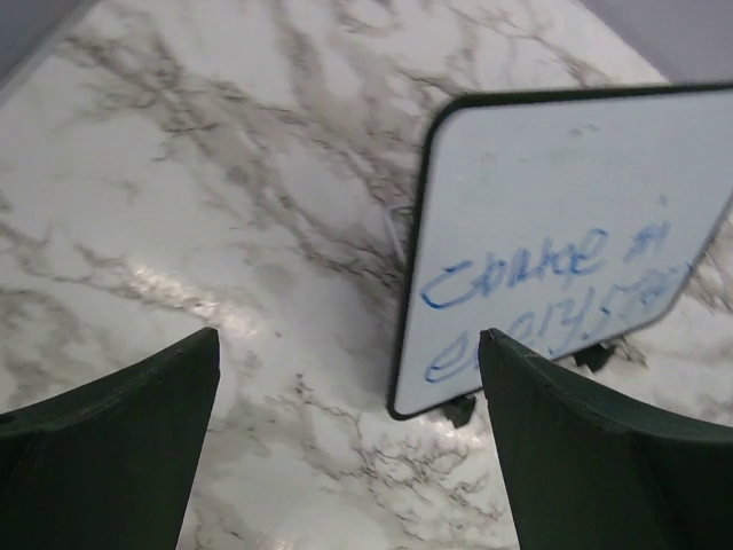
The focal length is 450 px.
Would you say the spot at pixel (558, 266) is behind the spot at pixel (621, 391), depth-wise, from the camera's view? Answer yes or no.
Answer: No.
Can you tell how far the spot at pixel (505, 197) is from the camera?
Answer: Around 23.2cm.
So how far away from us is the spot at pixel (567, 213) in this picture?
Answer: Around 26.3cm.
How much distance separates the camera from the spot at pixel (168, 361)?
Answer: Around 10.8cm.
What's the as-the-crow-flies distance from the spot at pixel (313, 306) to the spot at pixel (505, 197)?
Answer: Around 15.9cm.
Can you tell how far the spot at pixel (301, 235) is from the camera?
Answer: Around 33.4cm.
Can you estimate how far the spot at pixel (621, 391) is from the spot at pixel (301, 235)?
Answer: Around 32.7cm.
